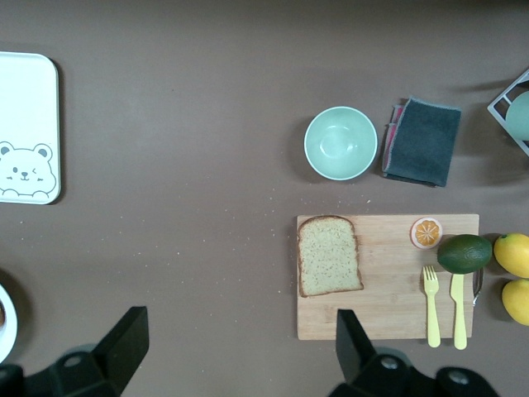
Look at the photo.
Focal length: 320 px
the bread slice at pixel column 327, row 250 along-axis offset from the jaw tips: 40.9 cm
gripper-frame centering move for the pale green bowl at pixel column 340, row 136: right 14.4 cm / up 12.3 cm
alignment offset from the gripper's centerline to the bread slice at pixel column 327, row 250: right 12.5 cm / down 7.9 cm
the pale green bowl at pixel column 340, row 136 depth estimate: 55.6 cm
